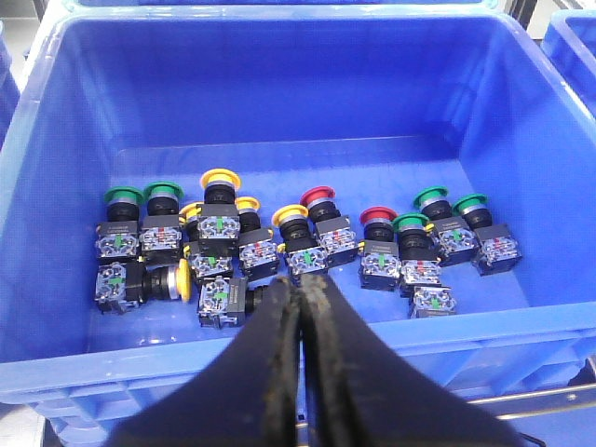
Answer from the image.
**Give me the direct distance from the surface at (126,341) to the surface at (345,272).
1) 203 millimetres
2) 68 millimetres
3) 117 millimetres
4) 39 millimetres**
1) 203 millimetres

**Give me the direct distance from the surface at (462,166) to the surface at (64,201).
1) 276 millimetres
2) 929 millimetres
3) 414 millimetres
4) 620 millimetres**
3) 414 millimetres

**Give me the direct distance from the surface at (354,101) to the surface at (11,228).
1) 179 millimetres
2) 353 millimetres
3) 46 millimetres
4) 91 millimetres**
2) 353 millimetres

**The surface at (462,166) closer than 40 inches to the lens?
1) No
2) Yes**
2) Yes

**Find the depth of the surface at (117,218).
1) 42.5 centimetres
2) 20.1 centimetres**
1) 42.5 centimetres

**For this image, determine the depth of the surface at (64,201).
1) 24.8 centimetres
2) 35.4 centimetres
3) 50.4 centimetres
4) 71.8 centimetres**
2) 35.4 centimetres

